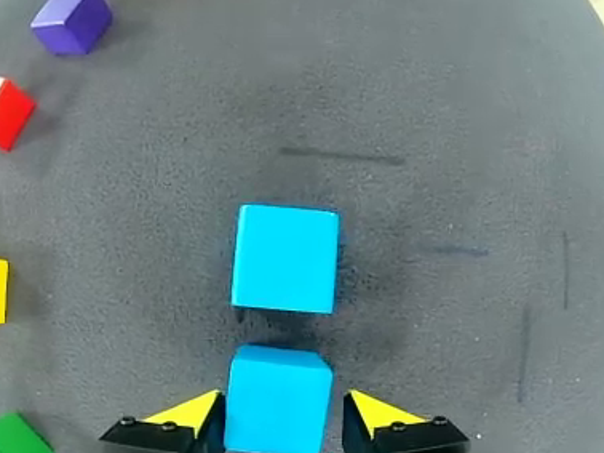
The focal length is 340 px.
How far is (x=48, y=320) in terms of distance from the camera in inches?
4.43

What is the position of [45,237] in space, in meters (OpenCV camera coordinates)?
(-0.115, 0.001, 0.120)

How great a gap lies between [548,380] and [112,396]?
206mm

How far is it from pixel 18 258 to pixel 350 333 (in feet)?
0.506

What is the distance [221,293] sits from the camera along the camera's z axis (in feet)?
0.399

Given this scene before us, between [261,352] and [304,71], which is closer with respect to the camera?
[261,352]

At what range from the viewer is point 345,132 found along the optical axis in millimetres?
139

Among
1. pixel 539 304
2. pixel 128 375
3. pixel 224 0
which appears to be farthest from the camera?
pixel 224 0

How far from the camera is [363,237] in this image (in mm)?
130

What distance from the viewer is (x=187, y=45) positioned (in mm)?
144

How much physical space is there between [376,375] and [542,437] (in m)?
0.112

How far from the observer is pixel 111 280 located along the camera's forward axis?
119 mm

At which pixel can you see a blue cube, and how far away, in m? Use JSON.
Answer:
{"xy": [280, 399], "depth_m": 0.088}

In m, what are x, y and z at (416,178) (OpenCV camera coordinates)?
(0.048, -0.021, 0.138)

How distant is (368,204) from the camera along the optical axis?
0.438 ft

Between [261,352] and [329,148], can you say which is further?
[329,148]

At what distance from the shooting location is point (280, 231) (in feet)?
0.321

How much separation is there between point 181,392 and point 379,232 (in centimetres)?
10.0
